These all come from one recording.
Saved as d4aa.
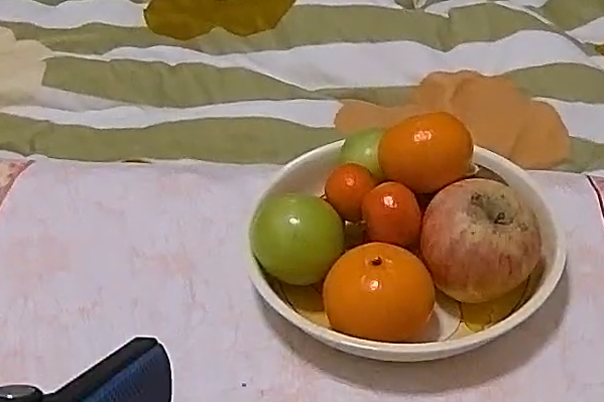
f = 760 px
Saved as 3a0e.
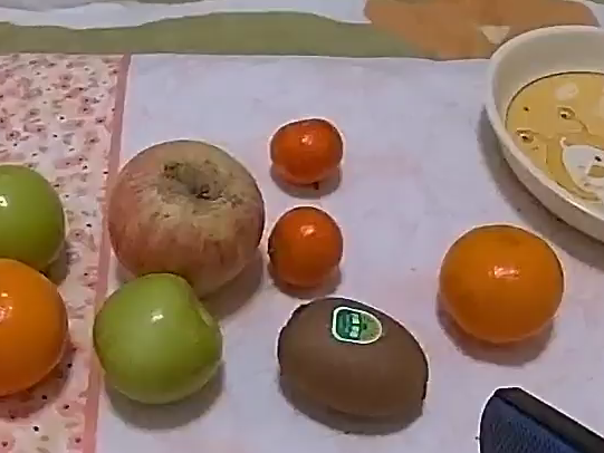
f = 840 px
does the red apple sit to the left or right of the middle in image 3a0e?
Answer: left
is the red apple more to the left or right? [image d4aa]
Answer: right
